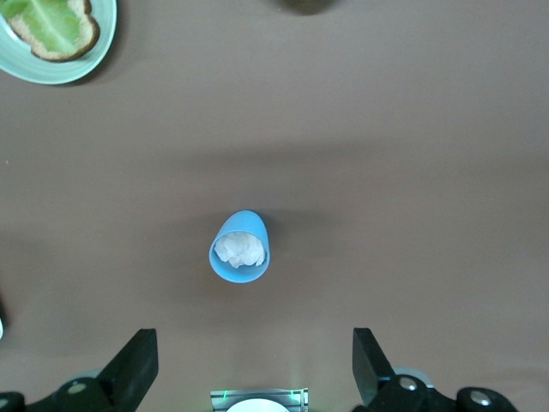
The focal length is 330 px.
The actual distance between the spot at pixel 376,27 and the spot at pixel 281,45 is close to 12.6 cm.
The range from the camera to the spot at pixel 312,121 is 47.5 cm.
The estimated depth of the spot at pixel 205,57 from the camera is 44.4 cm.
Given the spot at pixel 433,319 and the spot at pixel 173,80, the farther one from the lens is the spot at pixel 433,319.
From the look of it, the spot at pixel 458,151 is 49.3 cm from the camera.
Along the camera's viewing axis, the spot at pixel 376,27 is 43.3 cm out.
The distance from the camera to the spot at pixel 281,45 is 44.0 cm.
